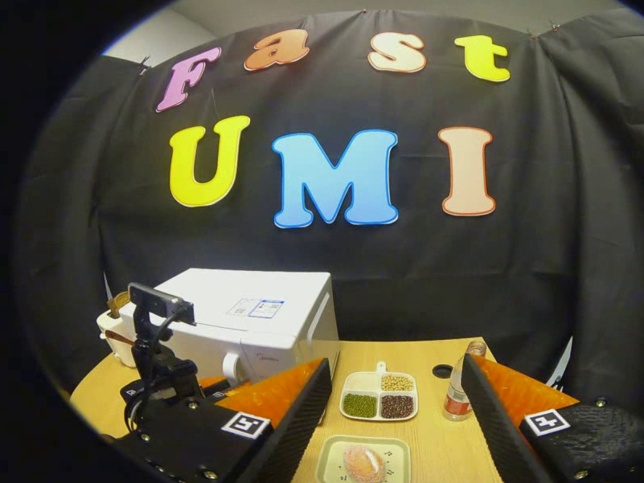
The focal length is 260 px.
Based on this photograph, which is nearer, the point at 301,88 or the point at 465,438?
the point at 465,438

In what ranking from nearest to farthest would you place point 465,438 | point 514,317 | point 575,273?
point 465,438
point 575,273
point 514,317

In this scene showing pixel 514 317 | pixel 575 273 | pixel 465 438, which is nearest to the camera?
pixel 465 438

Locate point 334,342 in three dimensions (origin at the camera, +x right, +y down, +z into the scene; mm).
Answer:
(17, 265, 559)

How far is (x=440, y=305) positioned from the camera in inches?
25.27

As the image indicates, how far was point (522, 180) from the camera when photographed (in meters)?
0.534

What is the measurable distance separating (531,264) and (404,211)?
0.410 meters

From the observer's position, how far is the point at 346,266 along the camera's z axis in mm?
693

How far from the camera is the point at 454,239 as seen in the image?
0.613 m

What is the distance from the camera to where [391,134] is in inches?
24.30

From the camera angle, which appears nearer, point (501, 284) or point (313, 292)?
point (313, 292)

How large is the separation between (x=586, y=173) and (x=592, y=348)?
0.528 metres

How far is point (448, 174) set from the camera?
0.597 metres

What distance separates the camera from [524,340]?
0.573 meters

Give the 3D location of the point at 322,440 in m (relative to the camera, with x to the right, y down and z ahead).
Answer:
(-0.036, 0.404, 0.337)

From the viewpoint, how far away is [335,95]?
634 millimetres

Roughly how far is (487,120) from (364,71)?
1.314 ft

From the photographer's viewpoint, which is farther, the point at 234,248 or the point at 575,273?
the point at 234,248

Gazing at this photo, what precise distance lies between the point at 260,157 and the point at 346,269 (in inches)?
17.39

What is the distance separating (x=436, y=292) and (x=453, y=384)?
0.366 metres

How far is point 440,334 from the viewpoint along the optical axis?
25.63 inches

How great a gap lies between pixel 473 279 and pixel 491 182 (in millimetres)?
314

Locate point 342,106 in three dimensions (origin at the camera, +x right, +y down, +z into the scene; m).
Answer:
(0.028, -0.431, 0.636)
